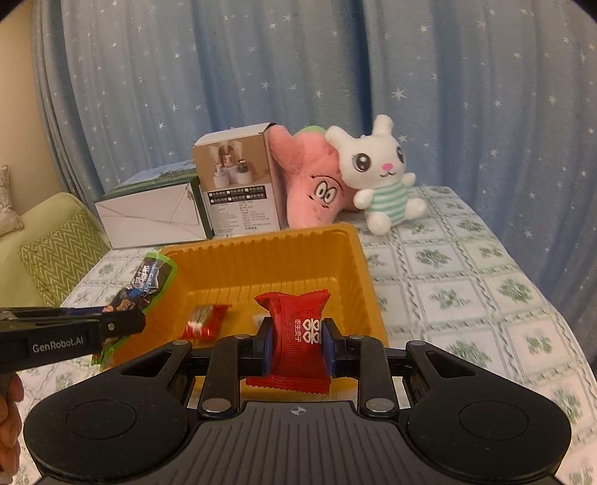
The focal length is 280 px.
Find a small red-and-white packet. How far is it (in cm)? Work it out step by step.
Location: (205, 321)
Opposite edges: (190, 316), (220, 328)
Span in pixels = sqrt((220 - 190)^2 + (328 - 316)^2) = 32 px
Physical span ≈ 3.7 cm
Distance from the camera = focal length * physical span / span in pixels = 280 * 3.7 / 32 = 32.4 cm
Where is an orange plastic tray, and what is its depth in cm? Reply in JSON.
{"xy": [358, 253], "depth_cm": 29.8}
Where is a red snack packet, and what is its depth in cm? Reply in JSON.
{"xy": [296, 335], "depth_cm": 13.3}
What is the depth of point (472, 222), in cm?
43.6
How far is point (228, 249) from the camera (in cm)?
35.7
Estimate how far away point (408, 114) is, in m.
0.515
